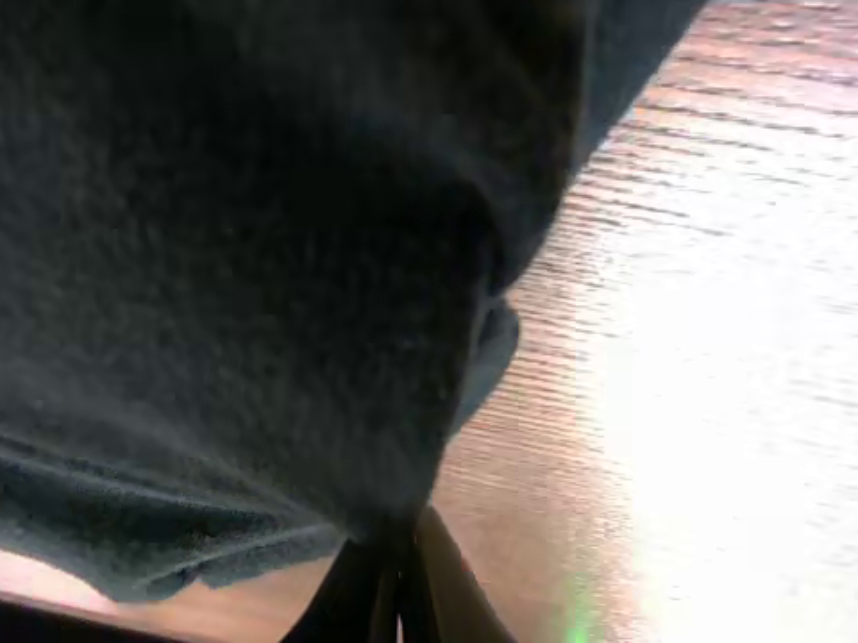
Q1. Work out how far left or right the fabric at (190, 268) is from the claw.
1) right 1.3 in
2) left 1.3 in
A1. 2

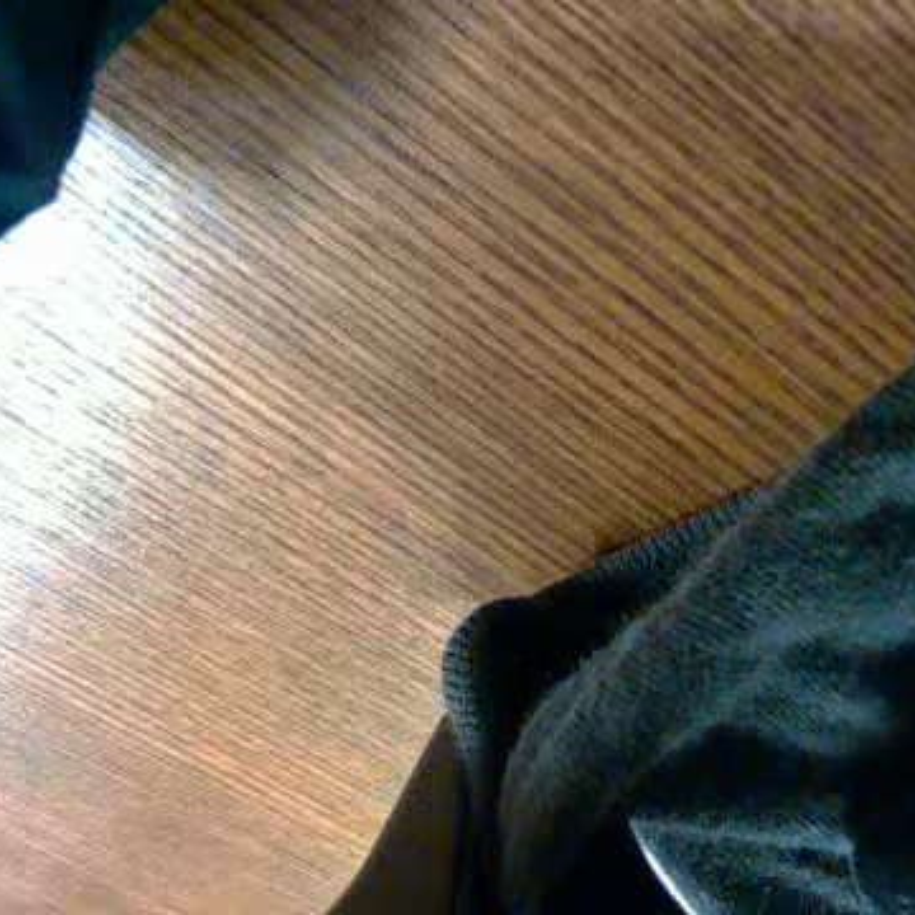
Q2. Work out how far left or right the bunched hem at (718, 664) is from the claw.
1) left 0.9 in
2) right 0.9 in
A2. 2

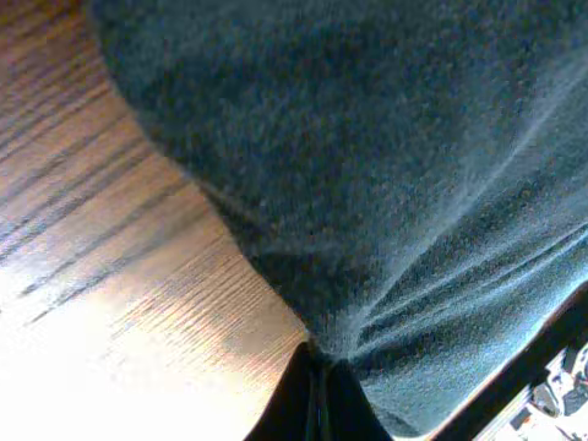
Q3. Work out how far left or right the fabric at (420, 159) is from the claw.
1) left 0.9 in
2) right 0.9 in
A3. 2

